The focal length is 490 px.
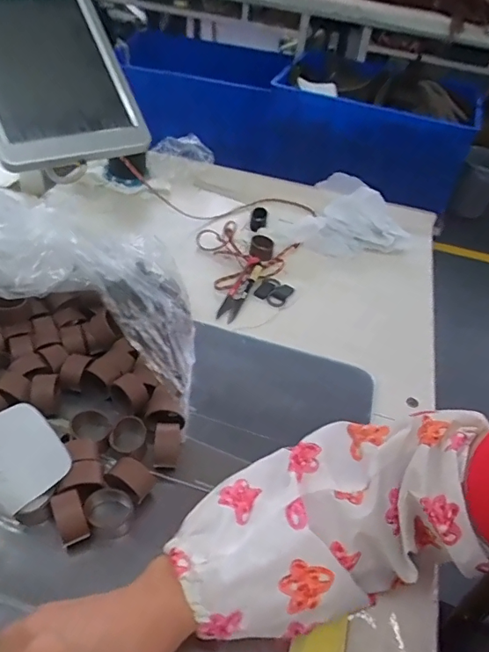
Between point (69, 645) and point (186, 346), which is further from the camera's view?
point (186, 346)

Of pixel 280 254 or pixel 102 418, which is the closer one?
pixel 102 418

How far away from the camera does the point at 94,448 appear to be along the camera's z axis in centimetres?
37.4

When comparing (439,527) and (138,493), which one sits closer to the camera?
(439,527)

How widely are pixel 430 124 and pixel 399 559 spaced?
2035 mm

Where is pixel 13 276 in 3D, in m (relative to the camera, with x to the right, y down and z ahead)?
(-0.196, -0.042, 0.415)

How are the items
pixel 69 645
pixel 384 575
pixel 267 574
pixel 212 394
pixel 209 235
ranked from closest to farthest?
pixel 69 645 < pixel 267 574 < pixel 384 575 < pixel 212 394 < pixel 209 235

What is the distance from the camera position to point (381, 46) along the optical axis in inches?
98.81

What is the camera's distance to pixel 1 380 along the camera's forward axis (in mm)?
402

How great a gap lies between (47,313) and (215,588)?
30.3 cm

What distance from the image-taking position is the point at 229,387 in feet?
1.512

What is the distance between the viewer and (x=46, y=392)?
1.329 feet

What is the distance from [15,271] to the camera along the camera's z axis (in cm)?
41.4

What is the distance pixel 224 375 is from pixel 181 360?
51 millimetres

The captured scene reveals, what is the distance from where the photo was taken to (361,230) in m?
0.654

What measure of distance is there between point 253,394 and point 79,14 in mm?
443

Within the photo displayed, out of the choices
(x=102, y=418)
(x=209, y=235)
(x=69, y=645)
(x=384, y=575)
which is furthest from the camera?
(x=209, y=235)

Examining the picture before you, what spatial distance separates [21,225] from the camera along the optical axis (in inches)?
16.06

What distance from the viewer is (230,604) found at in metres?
0.271

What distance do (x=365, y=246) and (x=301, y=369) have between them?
0.830ft

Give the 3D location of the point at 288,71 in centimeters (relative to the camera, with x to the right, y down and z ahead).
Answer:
(18.5, -108.3, 208.0)

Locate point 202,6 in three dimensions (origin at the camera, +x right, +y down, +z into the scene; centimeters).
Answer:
(-21.3, -163.0, 249.3)

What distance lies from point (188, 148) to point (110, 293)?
40.0 centimetres
